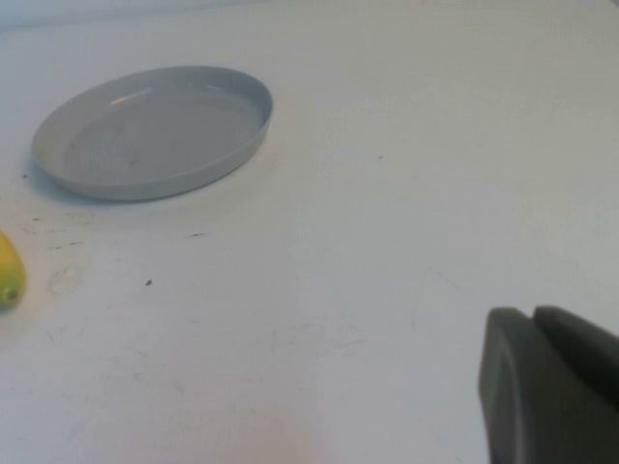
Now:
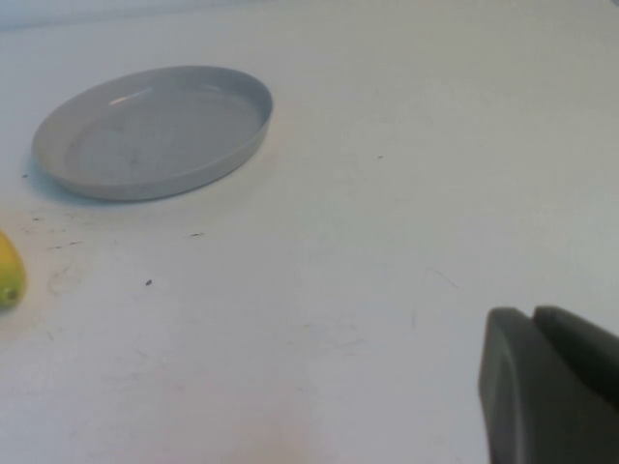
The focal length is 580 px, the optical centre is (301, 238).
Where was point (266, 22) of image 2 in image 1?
[267, 22]
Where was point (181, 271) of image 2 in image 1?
[180, 271]
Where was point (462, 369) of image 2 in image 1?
[462, 370]
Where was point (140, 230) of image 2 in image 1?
[140, 230]
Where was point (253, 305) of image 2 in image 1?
[253, 306]
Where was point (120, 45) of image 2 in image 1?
[121, 46]
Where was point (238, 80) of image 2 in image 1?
[238, 80]
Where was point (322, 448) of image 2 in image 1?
[321, 448]
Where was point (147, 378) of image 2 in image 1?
[146, 378]
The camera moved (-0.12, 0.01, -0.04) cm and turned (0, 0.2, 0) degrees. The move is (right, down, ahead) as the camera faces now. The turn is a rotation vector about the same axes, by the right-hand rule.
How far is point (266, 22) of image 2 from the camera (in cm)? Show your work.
Same point in image 1: (267, 22)
Lens distortion: small
With the camera's turn undone = (267, 22) rotated by (0, -0.2, 0) degrees = (265, 22)
Disparity in x = 265 - 266 = -1 px, too small to triangulate
Depth by eye ~ 62.2 cm
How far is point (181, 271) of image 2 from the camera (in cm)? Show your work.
Same point in image 1: (180, 271)
Lens distortion: small
With the camera's turn undone = (180, 271) rotated by (0, -0.2, 0) degrees = (178, 271)
Disparity in x = 178 - 181 = -3 px, too small to triangulate
Depth by eye ~ 33.9 cm
